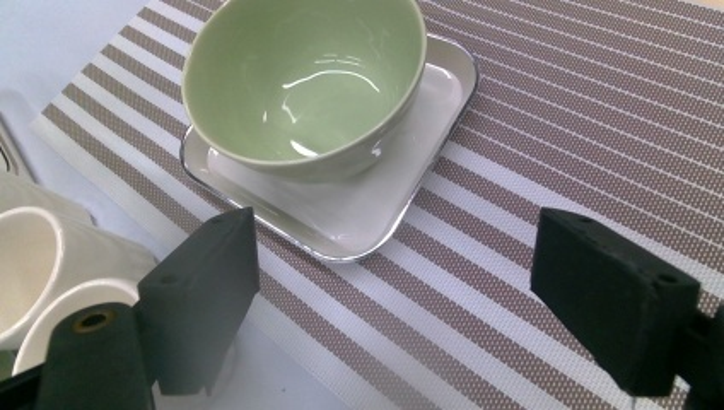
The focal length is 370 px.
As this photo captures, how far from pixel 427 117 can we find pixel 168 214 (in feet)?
0.580

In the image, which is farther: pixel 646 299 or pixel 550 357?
pixel 550 357

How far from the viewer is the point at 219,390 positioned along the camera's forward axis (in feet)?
0.633

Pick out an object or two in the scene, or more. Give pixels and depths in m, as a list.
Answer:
- square plate (367, 212): 0.212 m
- green bowl (304, 81): 0.240 m

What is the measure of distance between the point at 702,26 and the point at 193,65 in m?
0.290

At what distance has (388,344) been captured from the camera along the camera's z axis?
0.187 meters

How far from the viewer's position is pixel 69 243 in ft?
0.544

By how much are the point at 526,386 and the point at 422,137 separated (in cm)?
14.0

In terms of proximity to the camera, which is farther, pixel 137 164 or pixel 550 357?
pixel 137 164

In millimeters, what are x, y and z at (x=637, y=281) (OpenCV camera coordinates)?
(51, 14, 67)

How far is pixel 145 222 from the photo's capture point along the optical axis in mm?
241

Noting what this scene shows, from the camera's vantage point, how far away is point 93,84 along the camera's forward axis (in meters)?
0.299

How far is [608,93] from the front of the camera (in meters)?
0.214

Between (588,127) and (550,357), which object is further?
(588,127)

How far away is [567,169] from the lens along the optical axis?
0.664 feet

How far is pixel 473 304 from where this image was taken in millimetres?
187

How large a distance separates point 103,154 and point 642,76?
1.177 feet

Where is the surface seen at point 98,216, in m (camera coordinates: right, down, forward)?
(-0.179, 0.008, 0.250)
